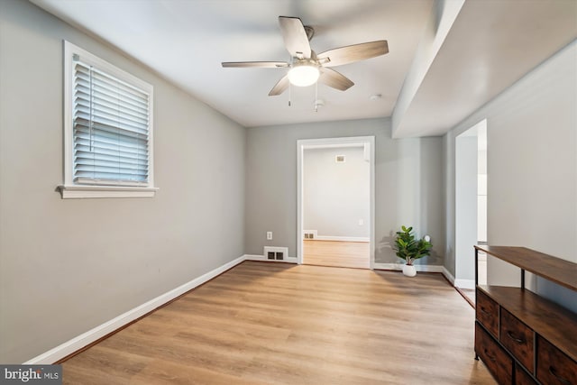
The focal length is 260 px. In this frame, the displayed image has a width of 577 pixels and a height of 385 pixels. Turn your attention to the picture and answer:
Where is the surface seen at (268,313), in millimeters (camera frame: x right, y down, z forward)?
(-206, 1229, 2613)

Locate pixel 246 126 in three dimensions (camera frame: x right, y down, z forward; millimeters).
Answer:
(-774, -1216, 4746)

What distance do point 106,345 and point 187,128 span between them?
2335 millimetres

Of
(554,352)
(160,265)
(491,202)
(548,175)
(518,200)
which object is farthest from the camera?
(160,265)

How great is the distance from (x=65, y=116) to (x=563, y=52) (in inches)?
128

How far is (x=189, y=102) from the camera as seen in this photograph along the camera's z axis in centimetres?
324

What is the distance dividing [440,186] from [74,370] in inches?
181

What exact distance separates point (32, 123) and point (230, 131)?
107 inches

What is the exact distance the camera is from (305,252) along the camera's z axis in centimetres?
554

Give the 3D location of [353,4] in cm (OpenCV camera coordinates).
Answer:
(42, -122, 167)

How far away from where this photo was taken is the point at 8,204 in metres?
1.57

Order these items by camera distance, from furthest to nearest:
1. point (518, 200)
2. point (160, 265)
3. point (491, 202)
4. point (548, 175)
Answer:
1. point (160, 265)
2. point (491, 202)
3. point (518, 200)
4. point (548, 175)

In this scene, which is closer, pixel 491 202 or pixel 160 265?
pixel 491 202

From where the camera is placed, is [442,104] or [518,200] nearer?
[518,200]

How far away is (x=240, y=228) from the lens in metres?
4.59

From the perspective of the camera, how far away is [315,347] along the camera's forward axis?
6.64 ft

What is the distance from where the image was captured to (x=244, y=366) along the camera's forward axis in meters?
1.80

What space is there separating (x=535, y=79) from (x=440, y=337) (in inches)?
80.9

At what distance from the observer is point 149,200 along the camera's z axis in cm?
262

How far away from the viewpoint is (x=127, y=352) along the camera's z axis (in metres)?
1.95

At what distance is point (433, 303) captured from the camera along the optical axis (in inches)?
112

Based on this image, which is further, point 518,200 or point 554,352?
point 518,200

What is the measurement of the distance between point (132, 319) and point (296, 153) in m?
3.27
